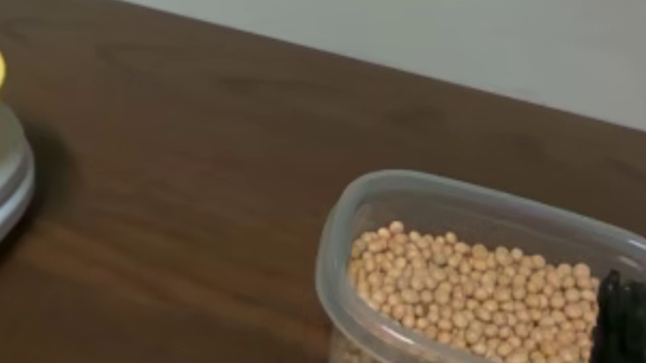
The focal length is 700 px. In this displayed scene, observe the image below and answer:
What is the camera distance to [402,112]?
0.56 m

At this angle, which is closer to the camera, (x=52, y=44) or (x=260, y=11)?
(x=52, y=44)

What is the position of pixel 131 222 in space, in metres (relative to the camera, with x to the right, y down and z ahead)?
(-0.106, 0.023, 0.378)

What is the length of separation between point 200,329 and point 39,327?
0.241 ft

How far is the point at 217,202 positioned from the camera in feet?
1.35

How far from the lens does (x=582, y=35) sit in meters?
0.60

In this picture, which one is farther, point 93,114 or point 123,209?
point 93,114

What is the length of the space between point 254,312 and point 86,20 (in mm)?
350

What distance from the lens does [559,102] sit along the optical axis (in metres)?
0.63

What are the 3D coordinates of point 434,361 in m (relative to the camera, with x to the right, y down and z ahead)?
(0.036, 0.060, 0.248)

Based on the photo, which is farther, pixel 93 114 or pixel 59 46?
pixel 59 46

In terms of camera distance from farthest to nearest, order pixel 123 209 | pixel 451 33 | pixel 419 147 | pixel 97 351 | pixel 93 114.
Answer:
pixel 451 33 > pixel 419 147 > pixel 93 114 > pixel 123 209 > pixel 97 351

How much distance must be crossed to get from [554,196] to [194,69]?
27.8 centimetres

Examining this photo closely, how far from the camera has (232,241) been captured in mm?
384

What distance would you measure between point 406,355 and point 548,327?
87 mm

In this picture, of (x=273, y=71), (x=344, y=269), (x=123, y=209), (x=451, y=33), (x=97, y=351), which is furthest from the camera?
(x=451, y=33)

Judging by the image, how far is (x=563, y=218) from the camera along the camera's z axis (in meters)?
0.34

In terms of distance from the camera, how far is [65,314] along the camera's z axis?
12.40 inches

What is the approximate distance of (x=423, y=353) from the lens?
0.816ft

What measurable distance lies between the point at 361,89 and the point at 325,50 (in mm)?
75

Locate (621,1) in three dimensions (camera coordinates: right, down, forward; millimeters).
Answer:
(236, -146, 583)

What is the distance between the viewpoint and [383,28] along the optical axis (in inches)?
24.23

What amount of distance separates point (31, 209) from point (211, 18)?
0.31 metres
